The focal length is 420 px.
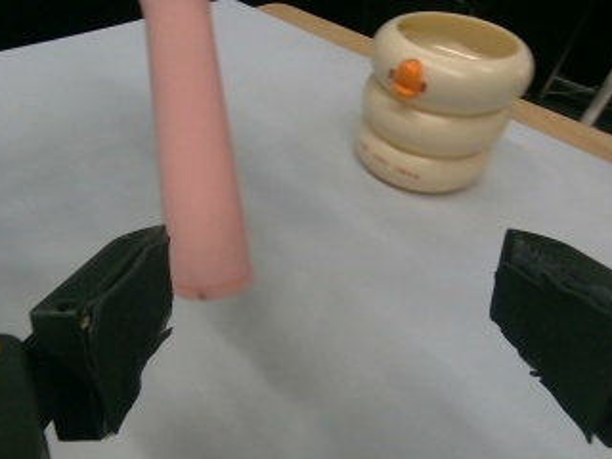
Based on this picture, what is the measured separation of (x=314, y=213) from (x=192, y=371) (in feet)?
0.43

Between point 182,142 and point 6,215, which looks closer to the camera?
point 182,142

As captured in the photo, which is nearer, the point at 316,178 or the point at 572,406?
the point at 572,406

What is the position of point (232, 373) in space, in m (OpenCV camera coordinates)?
(-0.036, 0.070, 0.199)

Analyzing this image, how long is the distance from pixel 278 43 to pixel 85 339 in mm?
483

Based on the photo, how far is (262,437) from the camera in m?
0.18

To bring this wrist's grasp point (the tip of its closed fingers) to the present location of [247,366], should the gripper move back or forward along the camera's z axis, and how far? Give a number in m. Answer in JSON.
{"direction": "forward", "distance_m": 0.090}

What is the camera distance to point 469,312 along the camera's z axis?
238 mm

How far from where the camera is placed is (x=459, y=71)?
0.790 feet

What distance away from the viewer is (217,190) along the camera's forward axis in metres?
0.15

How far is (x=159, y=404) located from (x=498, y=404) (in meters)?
0.16

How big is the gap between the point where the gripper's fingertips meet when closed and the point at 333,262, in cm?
14.3

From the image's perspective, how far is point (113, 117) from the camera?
0.34m

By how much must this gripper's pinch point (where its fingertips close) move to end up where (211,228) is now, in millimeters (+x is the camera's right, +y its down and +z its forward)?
(-38, -7, 33)

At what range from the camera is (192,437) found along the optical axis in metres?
0.18

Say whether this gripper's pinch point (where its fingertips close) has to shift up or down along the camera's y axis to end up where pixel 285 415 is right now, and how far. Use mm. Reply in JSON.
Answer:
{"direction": "down", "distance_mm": 78}

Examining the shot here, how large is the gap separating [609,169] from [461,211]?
0.16 metres

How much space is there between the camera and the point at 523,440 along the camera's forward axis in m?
0.19

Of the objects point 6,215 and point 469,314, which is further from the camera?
point 6,215

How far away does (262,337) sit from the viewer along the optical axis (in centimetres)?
21.4

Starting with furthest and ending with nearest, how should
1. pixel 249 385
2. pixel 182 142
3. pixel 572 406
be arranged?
pixel 249 385
pixel 182 142
pixel 572 406

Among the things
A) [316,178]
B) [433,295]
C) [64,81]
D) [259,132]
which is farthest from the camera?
[64,81]

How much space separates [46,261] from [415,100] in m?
0.24

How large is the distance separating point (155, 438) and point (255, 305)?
80 mm

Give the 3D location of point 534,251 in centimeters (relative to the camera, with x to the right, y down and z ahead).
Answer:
(4.6, 0.4, 8.5)

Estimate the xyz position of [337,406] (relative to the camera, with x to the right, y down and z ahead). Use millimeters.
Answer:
(14, 82, 193)

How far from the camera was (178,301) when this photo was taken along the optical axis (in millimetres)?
225
